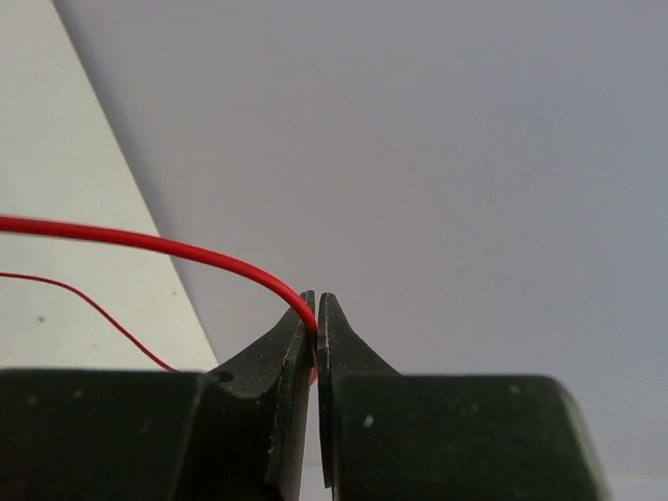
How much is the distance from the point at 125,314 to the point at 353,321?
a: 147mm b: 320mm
b

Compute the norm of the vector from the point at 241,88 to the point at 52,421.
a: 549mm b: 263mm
a

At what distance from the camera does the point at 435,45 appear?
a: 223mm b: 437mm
b

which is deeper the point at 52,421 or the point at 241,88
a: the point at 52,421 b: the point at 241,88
b

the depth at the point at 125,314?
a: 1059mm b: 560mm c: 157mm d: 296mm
b

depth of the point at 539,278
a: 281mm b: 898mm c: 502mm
c

